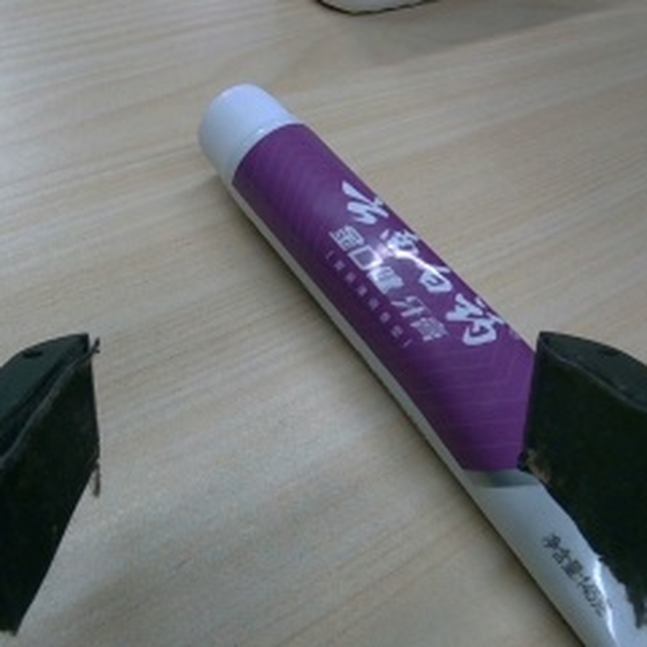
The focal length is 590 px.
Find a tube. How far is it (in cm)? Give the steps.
Location: (446, 357)
Opposite edges: (414, 422), (520, 339)
Size in the image = √((520 - 414)² + (422 - 339)²) = 135 px
True size ≈ 3.1 cm
Depth = focal length · true size / size in the image = 590 · 3.1 / 135 = 13.5 cm
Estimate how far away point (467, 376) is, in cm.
13.1
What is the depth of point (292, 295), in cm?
16.7
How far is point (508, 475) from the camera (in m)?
0.125
